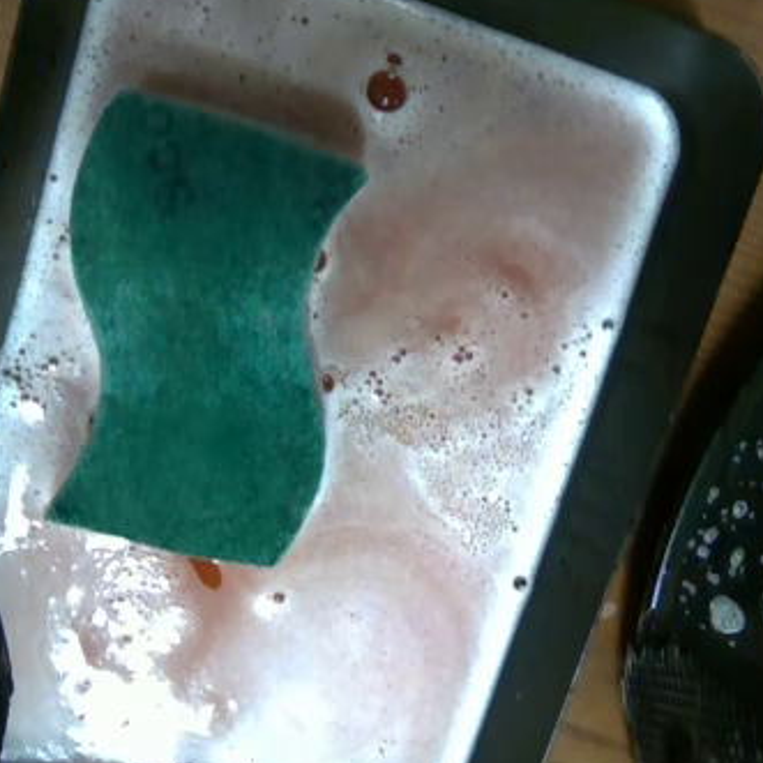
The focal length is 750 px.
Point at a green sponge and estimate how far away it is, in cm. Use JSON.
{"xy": [208, 199], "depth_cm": 20.1}
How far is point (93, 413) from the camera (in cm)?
21.7
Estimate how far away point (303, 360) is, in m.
0.21
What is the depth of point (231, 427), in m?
0.21
